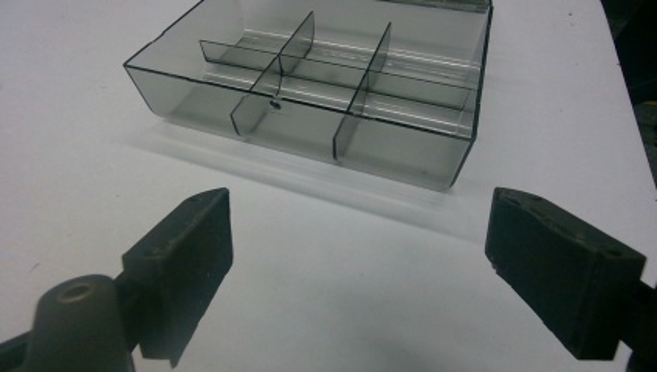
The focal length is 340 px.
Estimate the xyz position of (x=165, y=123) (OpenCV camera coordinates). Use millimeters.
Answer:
(-106, -41, 218)

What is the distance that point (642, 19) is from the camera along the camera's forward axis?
95.8 cm

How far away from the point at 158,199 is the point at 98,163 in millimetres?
53

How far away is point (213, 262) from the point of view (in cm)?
8.4

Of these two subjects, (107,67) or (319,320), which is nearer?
(319,320)

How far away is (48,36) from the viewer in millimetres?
299

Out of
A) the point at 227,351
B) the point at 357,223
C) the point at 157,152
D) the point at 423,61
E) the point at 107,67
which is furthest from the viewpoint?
the point at 107,67

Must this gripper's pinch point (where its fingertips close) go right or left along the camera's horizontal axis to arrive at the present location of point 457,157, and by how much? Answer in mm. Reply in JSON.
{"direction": "right", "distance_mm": 49}

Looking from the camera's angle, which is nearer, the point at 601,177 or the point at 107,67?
the point at 601,177

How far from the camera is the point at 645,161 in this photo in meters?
0.183

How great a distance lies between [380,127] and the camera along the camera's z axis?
150 mm

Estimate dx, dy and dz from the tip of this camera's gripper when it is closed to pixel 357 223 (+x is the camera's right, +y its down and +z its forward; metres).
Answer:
(0.006, 0.012, 0.054)

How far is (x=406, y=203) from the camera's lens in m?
0.172

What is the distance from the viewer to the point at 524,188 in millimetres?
175

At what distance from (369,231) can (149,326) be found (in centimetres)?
11.3

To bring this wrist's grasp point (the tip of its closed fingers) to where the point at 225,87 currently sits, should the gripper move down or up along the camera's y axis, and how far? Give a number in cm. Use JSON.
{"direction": "up", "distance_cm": 5.4}

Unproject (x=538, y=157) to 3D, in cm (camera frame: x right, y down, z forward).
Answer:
(11.8, -1.6, 18.8)

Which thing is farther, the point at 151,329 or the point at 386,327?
the point at 386,327

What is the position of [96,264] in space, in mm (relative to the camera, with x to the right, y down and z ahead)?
(-109, 37, 158)

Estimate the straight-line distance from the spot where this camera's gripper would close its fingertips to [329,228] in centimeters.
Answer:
5.5

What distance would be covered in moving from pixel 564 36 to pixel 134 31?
360 mm

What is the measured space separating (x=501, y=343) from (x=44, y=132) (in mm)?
284

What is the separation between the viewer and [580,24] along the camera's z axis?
273 millimetres

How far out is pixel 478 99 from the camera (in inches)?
5.99

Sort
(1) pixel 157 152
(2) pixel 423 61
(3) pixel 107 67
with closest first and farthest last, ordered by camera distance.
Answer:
(1) pixel 157 152 → (2) pixel 423 61 → (3) pixel 107 67

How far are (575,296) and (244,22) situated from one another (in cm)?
28.1
